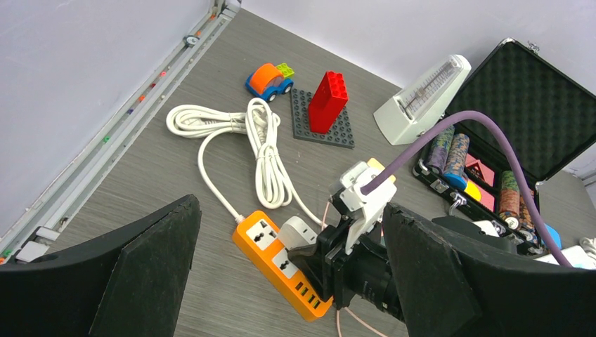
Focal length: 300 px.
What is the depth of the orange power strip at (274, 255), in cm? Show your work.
Physical size ≈ 15.7 cm
Endpoints: (243, 221), (325, 311)
Size in pixels = √((325 - 243)² + (311 - 221)²) = 122 px
Depth = focal length · physical size / size in pixels = 300 · 15.7 / 122 = 38.6 cm
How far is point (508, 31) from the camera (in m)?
0.68
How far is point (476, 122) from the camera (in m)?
0.73
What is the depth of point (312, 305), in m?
0.38
